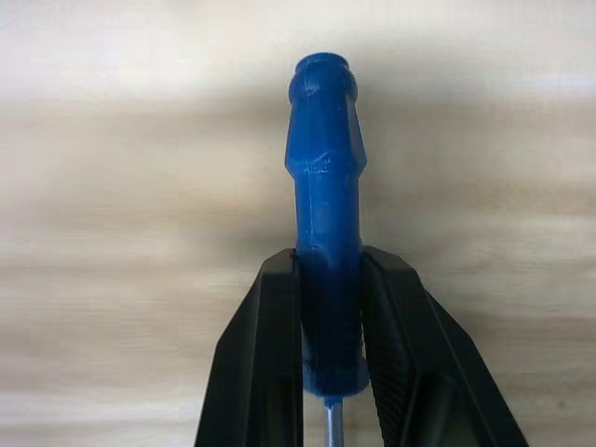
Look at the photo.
Input: How far apart, point to point, are pixel [518, 147] and the blue screwdriver @ [324, 232]? Round it. Say it as you would aloud.
Output: seven centimetres
Input: How far apart, point to point, are pixel [414, 284] and pixel [500, 286]? Round it. Say it as you would aloud.
Output: six centimetres
Input: How far apart, point to point, are pixel [286, 328] and pixel [325, 118]? Round it. Say it as you would aloud.
Output: five centimetres
Input: So is the blue screwdriver @ [324, 232] further from the camera than 20 centimetres, would you say?
Output: no
Input: How far away from the viewer does pixel [518, 147] sit? Round it. Say it as you would aloud.
Output: eleven centimetres
Input: In terms of distance to the camera, which is greater: pixel [500, 286] or pixel [383, 252]?
Output: pixel [500, 286]
Input: does pixel [286, 328] sit further than 10 centimetres away from the lens
Output: no
Input: Quick one: depth of pixel [325, 118]? Round it. Say it as you would aloud.
Output: nine centimetres
